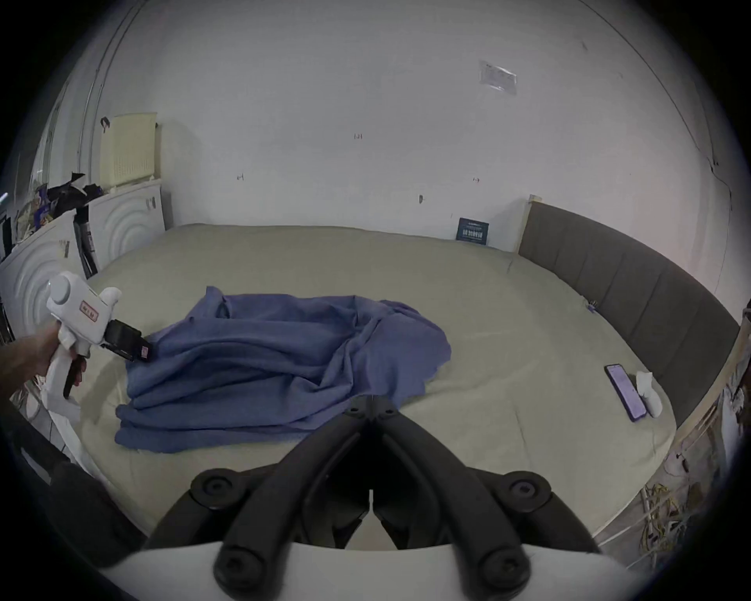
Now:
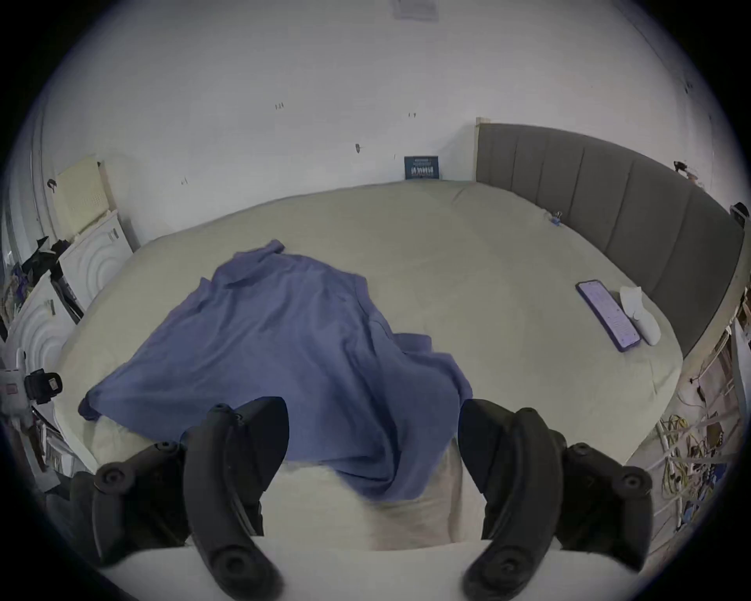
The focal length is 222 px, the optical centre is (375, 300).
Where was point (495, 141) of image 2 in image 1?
[545, 221]
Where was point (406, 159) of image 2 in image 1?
[461, 220]
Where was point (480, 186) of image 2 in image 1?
[525, 261]
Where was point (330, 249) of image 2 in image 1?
[412, 301]
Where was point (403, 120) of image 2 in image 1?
[466, 183]
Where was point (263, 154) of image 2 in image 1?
[329, 177]
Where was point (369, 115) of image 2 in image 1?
[438, 170]
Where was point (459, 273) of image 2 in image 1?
[526, 348]
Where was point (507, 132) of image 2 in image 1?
[558, 216]
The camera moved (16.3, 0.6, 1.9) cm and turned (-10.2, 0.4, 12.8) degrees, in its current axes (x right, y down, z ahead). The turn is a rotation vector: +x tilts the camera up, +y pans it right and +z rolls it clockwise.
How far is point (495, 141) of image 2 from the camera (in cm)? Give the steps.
Same point in image 1: (545, 221)
Lens distortion: too large to triangulate
Depth: about 68.8 cm
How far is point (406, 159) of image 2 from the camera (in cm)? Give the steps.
Same point in image 1: (461, 220)
Lens distortion: too large to triangulate
Depth: about 94.5 cm
